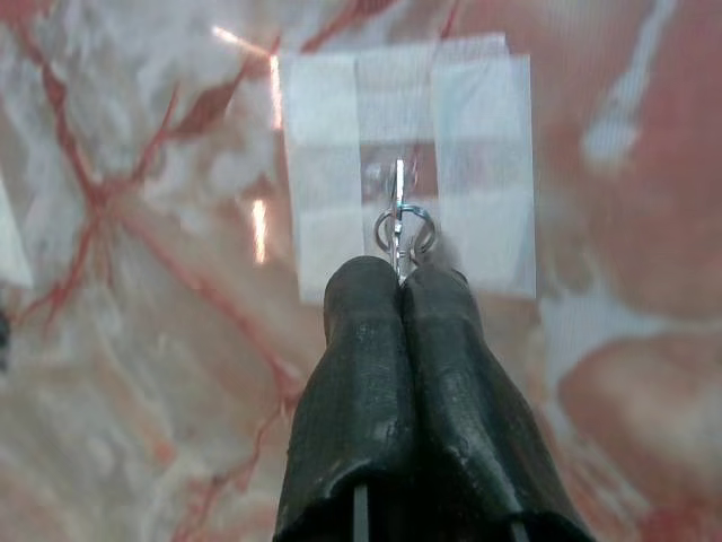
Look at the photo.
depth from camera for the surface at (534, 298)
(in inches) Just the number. 6.6
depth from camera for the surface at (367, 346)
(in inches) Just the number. 2.6
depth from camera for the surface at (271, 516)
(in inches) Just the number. 10.0
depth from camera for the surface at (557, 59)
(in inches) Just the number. 5.7
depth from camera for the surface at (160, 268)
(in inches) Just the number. 9.4
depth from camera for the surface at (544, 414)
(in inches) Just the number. 7.0
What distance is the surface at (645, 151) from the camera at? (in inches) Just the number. 5.6
